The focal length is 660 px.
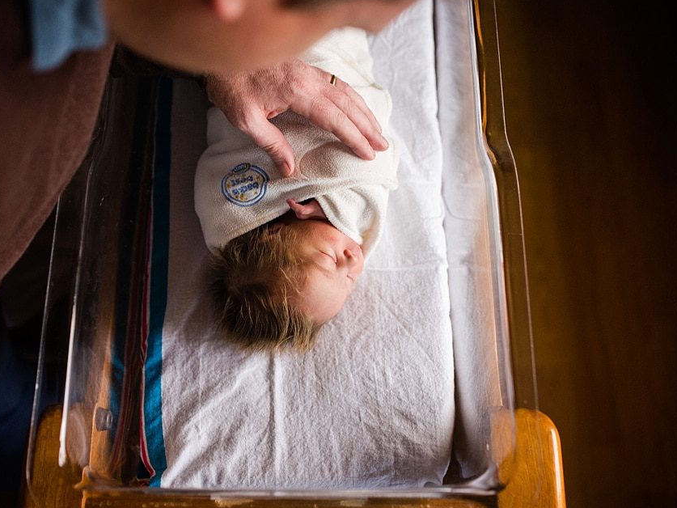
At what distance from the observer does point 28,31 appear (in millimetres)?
409

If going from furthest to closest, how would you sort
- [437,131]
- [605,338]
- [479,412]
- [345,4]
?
[605,338] > [437,131] > [479,412] > [345,4]

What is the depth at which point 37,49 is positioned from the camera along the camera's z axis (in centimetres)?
39

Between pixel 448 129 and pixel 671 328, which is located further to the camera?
pixel 671 328

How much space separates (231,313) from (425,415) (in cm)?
31

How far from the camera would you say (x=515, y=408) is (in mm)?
811

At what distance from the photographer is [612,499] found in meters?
1.24

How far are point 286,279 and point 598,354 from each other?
0.75m

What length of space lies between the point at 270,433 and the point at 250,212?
31 cm

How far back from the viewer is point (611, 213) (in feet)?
4.61

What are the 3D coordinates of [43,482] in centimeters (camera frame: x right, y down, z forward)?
(-34, 26, 76)

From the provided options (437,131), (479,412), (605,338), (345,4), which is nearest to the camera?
(345,4)

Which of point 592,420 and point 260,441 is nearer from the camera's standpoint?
point 260,441

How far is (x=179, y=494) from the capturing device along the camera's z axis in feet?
2.45

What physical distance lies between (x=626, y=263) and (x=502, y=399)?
2.23 ft

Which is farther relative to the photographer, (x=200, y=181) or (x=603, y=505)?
(x=603, y=505)

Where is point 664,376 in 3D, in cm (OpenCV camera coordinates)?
(65, 24, 130)

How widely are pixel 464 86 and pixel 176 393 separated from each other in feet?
2.20

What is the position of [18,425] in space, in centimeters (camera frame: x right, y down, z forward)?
(-47, 25, 97)

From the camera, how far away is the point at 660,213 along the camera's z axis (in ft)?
4.60

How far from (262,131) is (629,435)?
0.94 metres

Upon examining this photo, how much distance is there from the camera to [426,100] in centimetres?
112

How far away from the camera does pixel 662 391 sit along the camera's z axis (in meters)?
1.29
